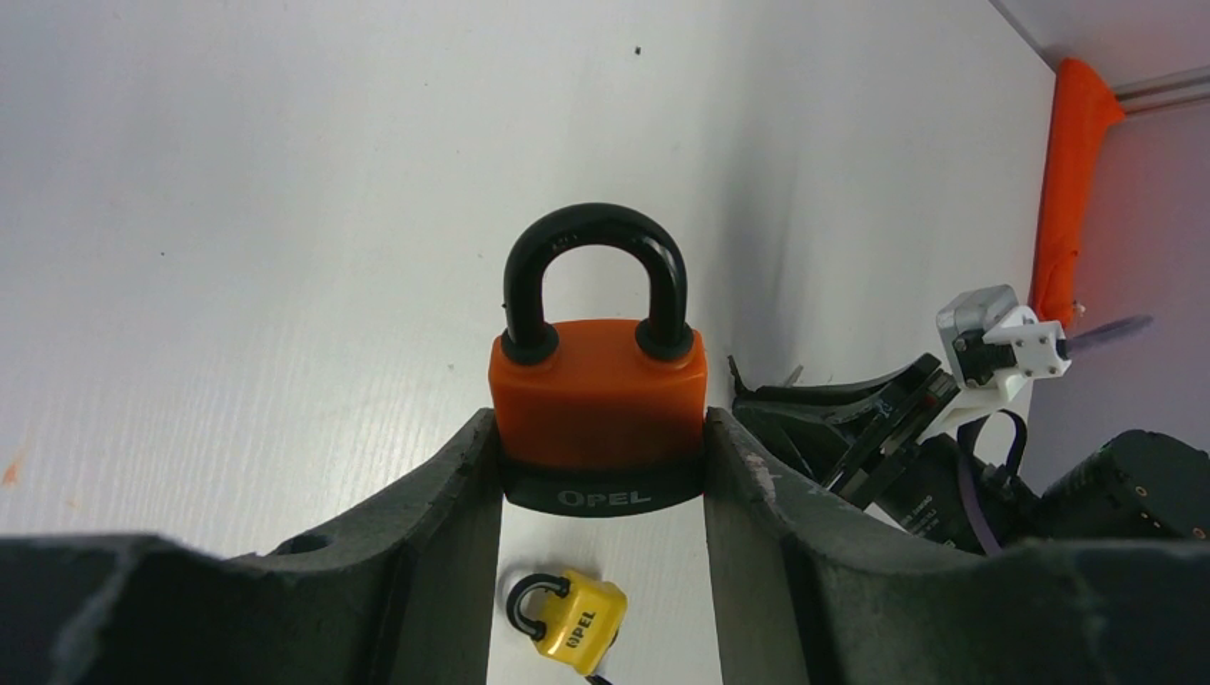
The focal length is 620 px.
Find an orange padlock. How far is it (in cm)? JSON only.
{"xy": [598, 381], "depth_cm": 12.0}
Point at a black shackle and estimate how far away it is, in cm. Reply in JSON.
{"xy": [585, 224], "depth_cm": 10.4}
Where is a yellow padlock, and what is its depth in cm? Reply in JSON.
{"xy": [572, 628], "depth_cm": 33.1}
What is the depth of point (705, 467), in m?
0.131
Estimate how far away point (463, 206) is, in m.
0.309
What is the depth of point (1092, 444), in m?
0.710
